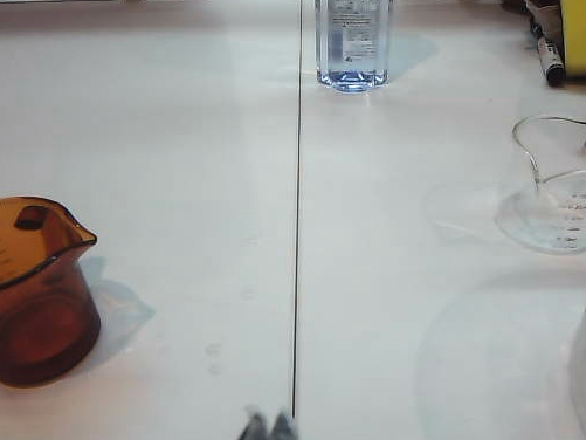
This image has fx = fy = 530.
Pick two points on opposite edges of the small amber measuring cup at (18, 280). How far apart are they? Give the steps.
Physical span ~ 8.2 cm
Edges: (15, 197), (23, 387)
Span in pixels = sqrt((23 - 15)**2 + (387 - 197)**2) = 190 px
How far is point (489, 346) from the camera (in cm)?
24.3
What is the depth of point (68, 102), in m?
0.438
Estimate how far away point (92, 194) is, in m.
0.338
